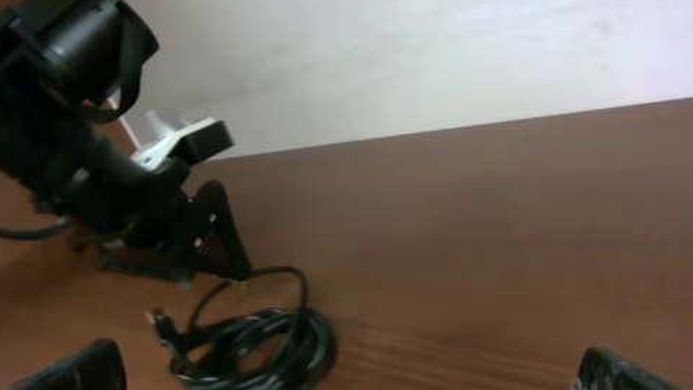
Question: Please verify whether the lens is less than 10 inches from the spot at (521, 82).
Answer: no

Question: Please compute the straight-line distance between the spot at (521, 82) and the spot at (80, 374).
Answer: I'd say 23.6 inches.

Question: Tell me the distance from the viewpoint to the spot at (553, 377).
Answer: Approximately 10.8 inches.

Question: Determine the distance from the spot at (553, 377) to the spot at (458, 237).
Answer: Around 6.9 inches.

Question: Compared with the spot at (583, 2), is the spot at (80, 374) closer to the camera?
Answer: yes

